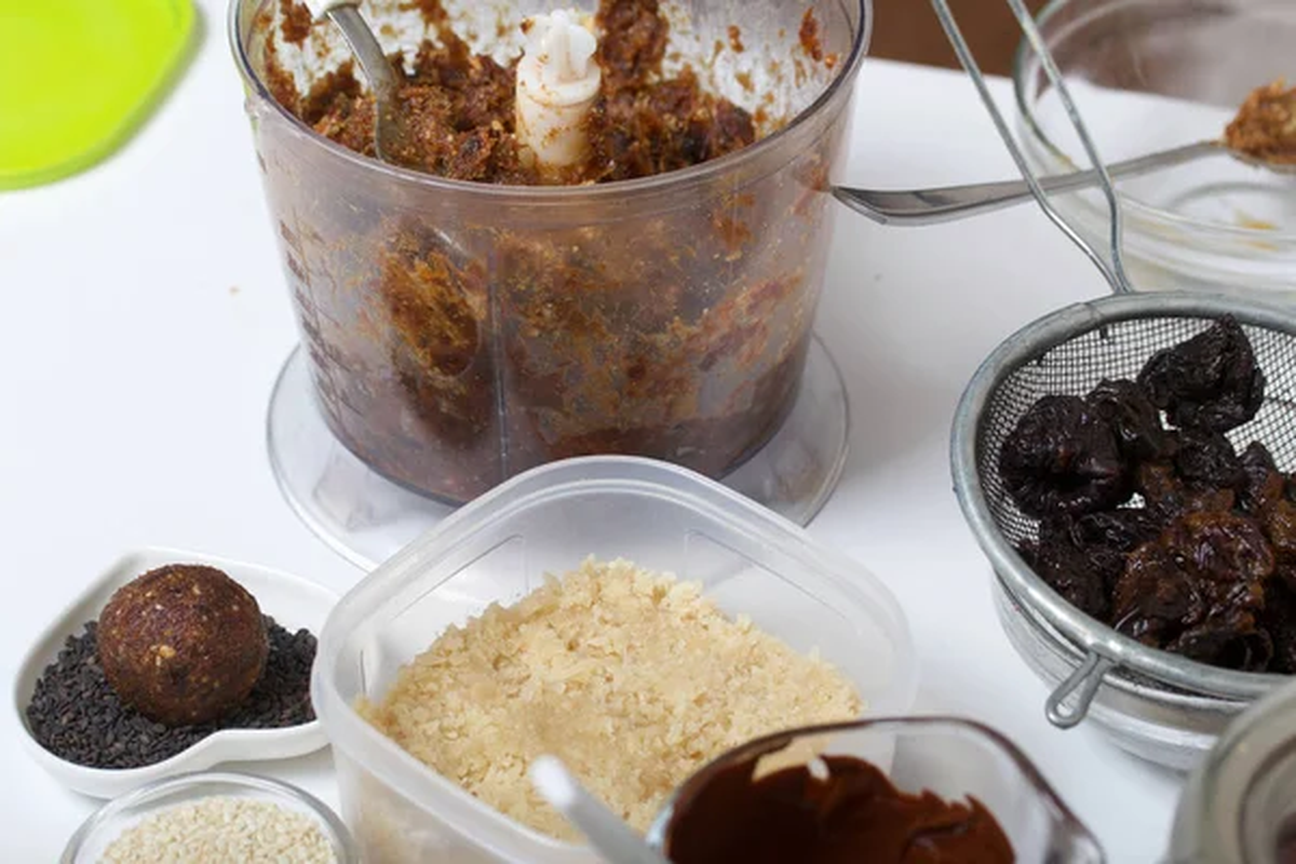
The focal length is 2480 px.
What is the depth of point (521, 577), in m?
0.539
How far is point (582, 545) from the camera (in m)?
0.545
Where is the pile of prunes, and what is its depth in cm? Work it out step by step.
Location: (1165, 508)
Endpoints: (1100, 383), (1256, 668)
Apparent size = √((1256 − 1100)² + (668 − 383)²) = 325 px
Real size ≈ 7.0 cm
Depth = focal length × real size / apparent size = 2480 × 7.0 / 325 = 53.4 cm
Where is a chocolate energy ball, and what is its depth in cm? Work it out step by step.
Location: (182, 644)
Endpoints: (100, 642), (268, 644)
Apparent size = √((268 − 100)² + (644 − 642)²) = 168 px
Real size ≈ 3.5 cm
Depth = focal length × real size / apparent size = 2480 × 3.5 / 168 = 51.7 cm
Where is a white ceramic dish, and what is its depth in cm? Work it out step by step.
Location: (217, 746)
Endpoints: (22, 737), (333, 603)
Apparent size = √((333 − 22)² + (737 − 603)²) = 339 px
Real size ≈ 7.4 cm
Depth = focal length × real size / apparent size = 2480 × 7.4 / 339 = 54.1 cm
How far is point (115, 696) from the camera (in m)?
0.524
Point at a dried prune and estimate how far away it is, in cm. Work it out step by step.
Location: (1199, 590)
Endpoints: (1113, 612), (1273, 571)
Apparent size = √((1273 − 1113)² + (612 − 571)²) = 165 px
Real size ≈ 3.4 cm
Depth = focal length × real size / apparent size = 2480 × 3.4 / 165 = 51.1 cm
